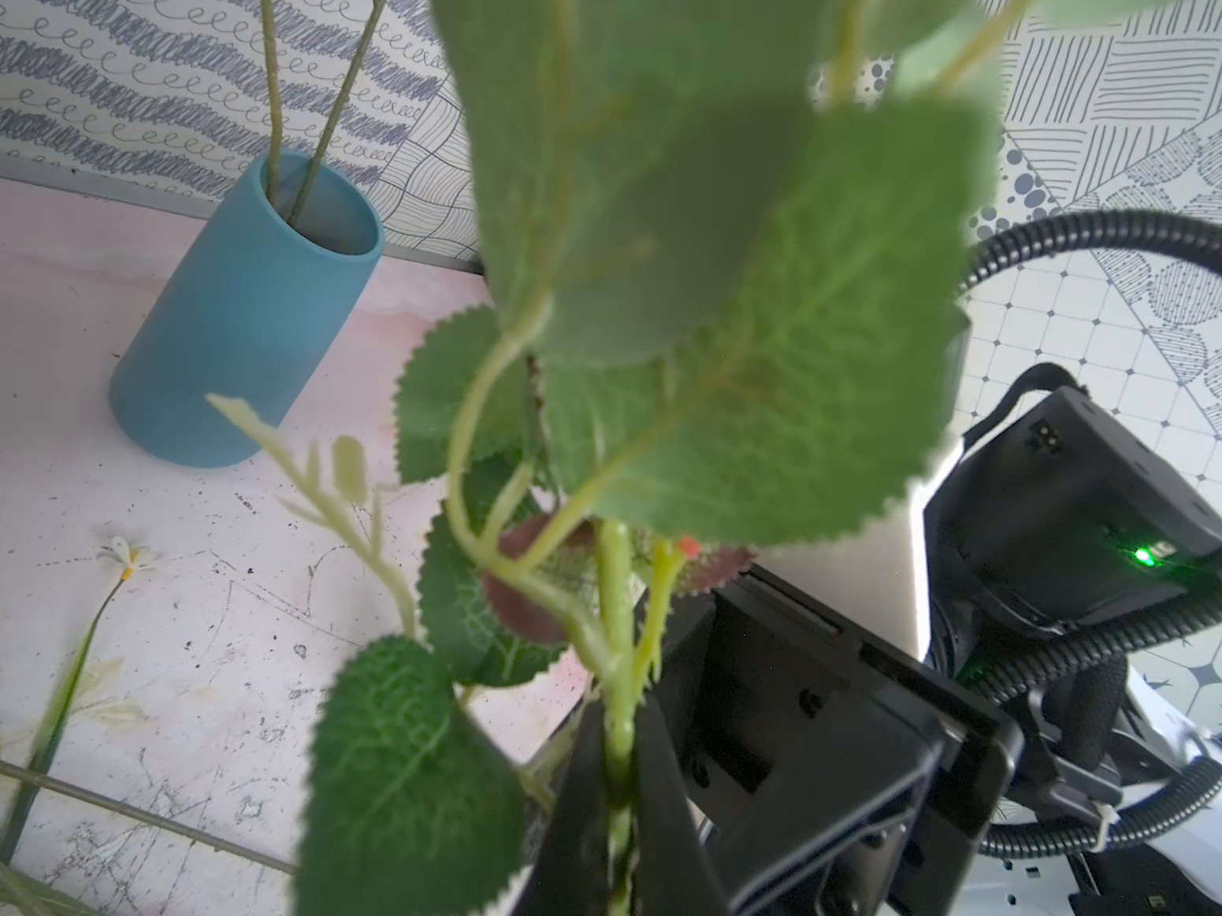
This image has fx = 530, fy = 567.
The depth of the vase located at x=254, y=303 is 285 millimetres.
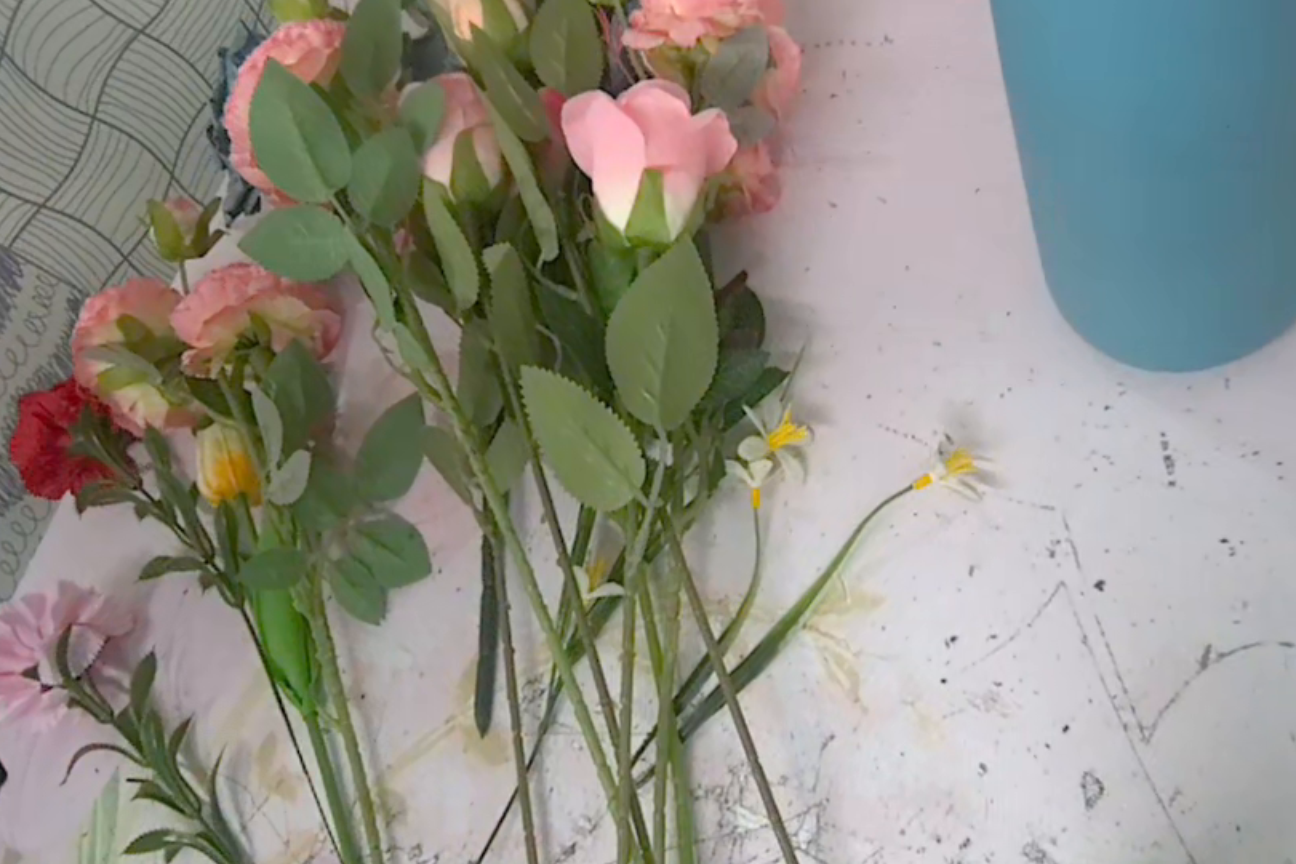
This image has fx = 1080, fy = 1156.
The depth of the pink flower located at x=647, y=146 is 394 millimetres.
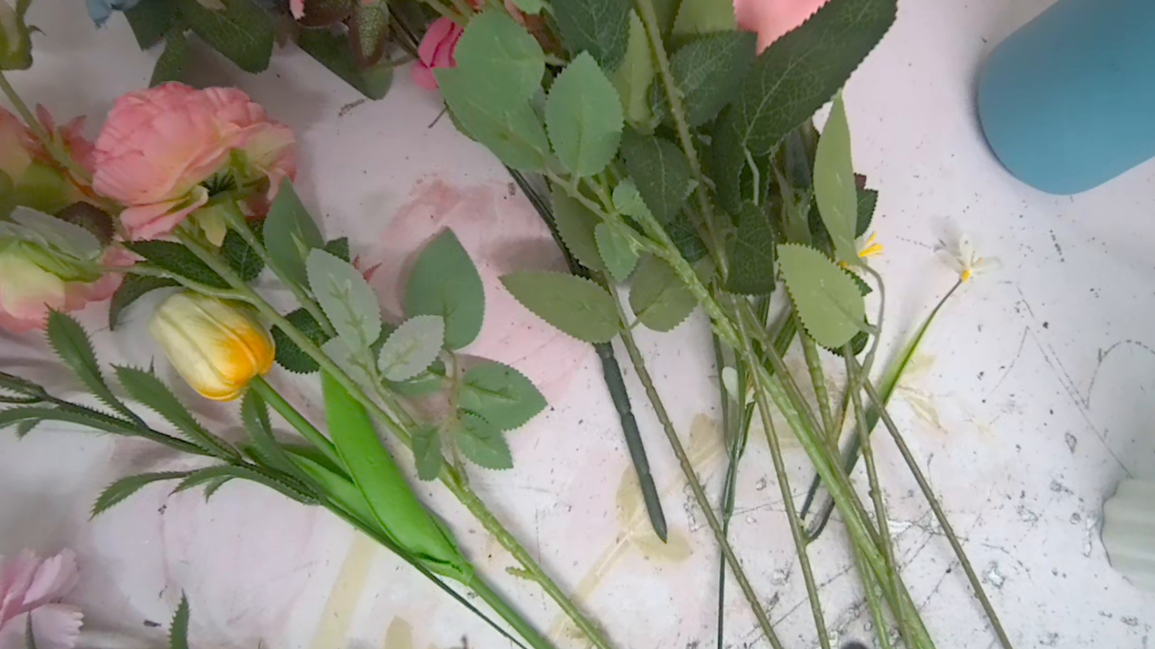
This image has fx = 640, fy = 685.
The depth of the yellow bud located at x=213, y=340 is 247 millimetres.
